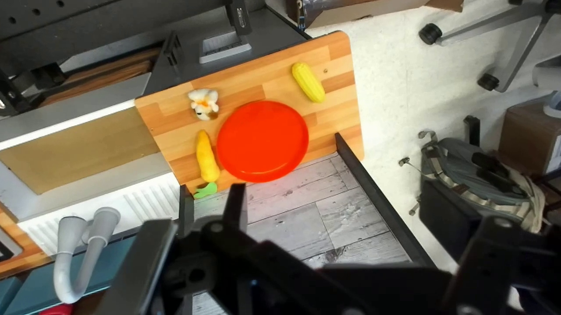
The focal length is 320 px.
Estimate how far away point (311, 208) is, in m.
0.57
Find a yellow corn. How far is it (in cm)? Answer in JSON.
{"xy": [309, 82], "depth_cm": 57.8}
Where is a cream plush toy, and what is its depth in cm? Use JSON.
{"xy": [204, 103], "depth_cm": 55.2}
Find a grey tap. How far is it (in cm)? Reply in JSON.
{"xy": [97, 244], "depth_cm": 60.0}
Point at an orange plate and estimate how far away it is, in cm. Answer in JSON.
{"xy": [263, 140], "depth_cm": 63.3}
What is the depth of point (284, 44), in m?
0.60
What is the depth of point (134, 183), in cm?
64.2
